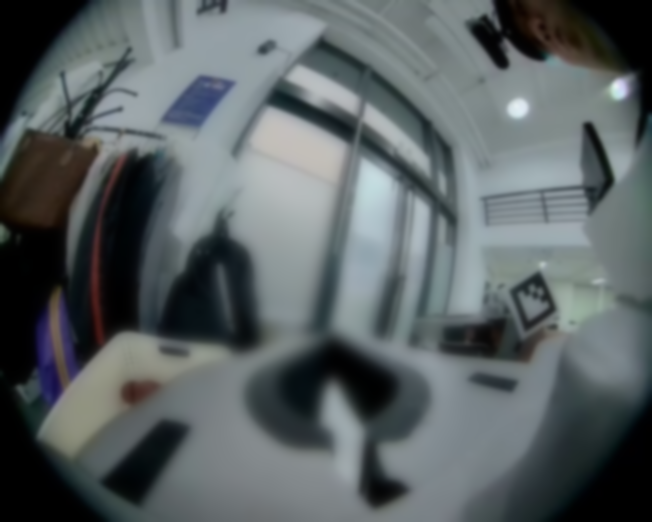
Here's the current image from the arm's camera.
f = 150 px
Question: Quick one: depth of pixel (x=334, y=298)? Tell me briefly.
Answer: Measured from the camera, pixel (x=334, y=298) is 1.29 m away.

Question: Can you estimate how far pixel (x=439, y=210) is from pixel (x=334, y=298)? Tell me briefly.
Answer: distance from pixel (x=334, y=298) to pixel (x=439, y=210) is roughly 2.21 m

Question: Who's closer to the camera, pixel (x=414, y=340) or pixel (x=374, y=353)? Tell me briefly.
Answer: Of pixel (x=414, y=340) and pixel (x=374, y=353), the shallower in depth is pixel (x=374, y=353).

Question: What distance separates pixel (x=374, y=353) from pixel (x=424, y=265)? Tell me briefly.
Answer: The real-world distance between pixel (x=374, y=353) and pixel (x=424, y=265) is approximately 2.33 m.

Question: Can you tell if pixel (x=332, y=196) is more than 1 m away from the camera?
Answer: Yep.

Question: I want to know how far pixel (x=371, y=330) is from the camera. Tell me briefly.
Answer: The z-distance from the camera to pixel (x=371, y=330) is 1.58 m.

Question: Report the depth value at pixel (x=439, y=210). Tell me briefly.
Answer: Pixel (x=439, y=210) appears at a camera distance of 2.10 m.

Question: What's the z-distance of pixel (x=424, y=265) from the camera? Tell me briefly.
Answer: From the viewpoint of this photo, pixel (x=424, y=265) is 1.99 m away.

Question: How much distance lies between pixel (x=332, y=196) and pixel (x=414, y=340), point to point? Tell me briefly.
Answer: The straight-line distance between pixel (x=332, y=196) and pixel (x=414, y=340) is 2.22 m.

